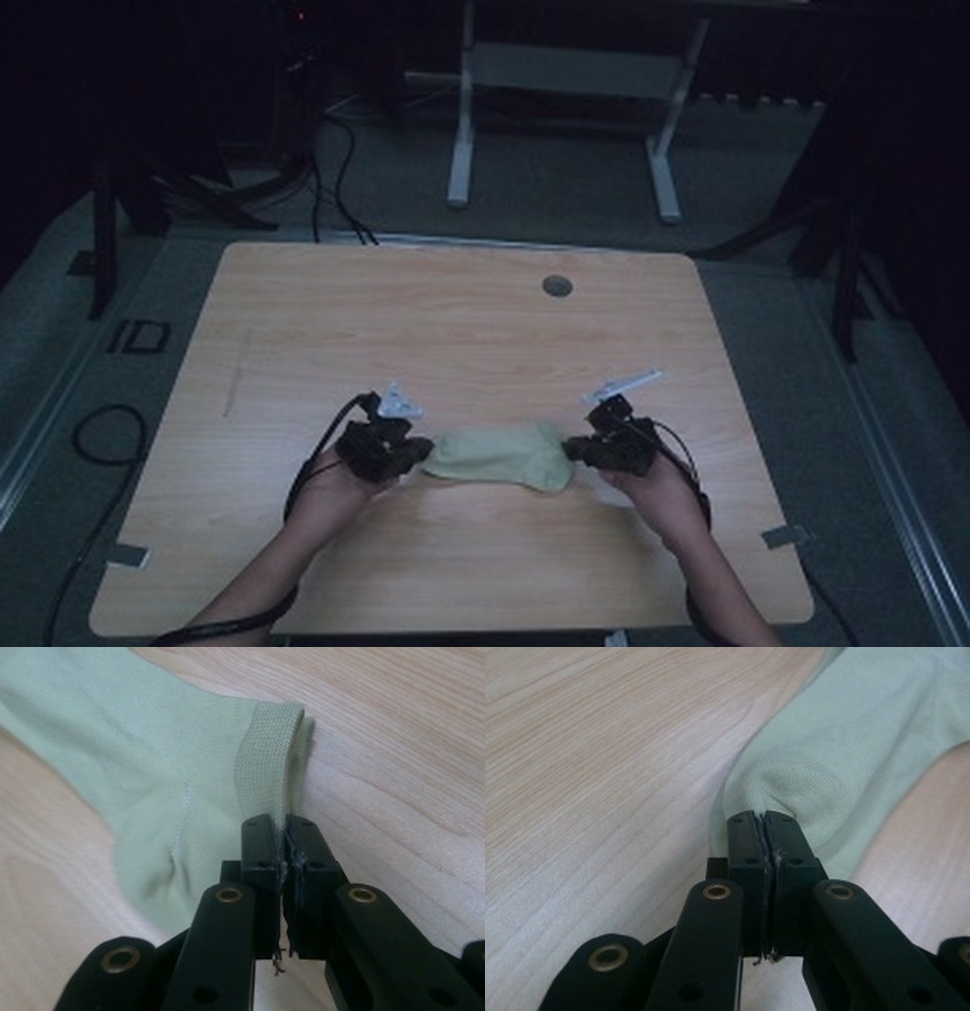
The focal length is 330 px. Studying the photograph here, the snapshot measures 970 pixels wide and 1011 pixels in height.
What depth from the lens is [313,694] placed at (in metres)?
0.151

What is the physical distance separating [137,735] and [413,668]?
0.125 meters

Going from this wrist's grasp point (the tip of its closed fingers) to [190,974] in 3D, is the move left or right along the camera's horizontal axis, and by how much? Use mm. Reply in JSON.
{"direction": "left", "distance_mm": 17}

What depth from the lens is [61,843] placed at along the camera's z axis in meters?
0.151

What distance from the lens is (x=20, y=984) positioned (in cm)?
13.7

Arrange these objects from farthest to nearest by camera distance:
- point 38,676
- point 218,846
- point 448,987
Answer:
point 38,676, point 218,846, point 448,987

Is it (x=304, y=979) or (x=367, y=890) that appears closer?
(x=367, y=890)

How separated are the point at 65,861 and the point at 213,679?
110mm

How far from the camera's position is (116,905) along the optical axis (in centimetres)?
13.9

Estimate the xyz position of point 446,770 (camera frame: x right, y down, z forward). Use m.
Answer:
(0.083, -0.024, 0.133)

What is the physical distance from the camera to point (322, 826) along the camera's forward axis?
0.441 ft

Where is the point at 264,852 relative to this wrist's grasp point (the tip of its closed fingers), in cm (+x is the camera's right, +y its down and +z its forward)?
(-0.4, -0.1, -3.3)

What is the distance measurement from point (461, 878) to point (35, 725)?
203mm

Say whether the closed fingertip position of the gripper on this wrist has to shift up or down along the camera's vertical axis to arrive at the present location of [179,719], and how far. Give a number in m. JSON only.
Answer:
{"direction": "up", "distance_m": 0.051}

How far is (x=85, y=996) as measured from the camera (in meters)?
0.049

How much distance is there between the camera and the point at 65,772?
0.519ft

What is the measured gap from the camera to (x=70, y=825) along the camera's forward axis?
15.2 centimetres

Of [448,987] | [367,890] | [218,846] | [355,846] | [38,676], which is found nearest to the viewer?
[448,987]

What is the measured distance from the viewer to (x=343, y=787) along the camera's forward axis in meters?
0.137

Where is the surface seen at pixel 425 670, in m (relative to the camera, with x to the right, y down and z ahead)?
(0.081, -0.071, 0.145)

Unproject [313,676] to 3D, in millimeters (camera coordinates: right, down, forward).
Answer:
(33, -71, 153)

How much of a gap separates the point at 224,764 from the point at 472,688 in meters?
0.113

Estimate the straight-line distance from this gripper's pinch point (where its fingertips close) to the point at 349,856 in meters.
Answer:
0.038

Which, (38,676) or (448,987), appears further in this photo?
(38,676)

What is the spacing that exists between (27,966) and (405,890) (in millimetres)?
156

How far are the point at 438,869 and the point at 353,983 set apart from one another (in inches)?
3.22
